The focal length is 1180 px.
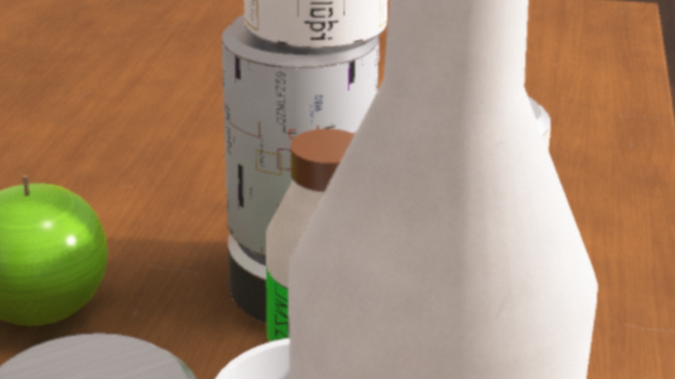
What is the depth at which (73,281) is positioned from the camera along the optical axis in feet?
1.84

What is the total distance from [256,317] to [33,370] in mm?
215

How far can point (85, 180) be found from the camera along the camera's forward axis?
0.72m

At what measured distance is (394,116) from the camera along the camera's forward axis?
0.26 meters

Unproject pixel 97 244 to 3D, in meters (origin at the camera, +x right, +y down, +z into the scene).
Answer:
(-0.117, 0.027, 0.572)

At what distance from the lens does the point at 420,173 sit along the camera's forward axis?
0.26 meters

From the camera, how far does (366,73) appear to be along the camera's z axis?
54.2 centimetres

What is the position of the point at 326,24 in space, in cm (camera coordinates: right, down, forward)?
(-0.5, -7.2, 51.4)

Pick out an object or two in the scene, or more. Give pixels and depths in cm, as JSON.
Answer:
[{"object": "bottle", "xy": [445, 210], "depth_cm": 26.0}]

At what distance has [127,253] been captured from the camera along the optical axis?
0.65 metres

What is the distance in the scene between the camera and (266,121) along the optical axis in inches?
21.17

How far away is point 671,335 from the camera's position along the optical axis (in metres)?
0.59
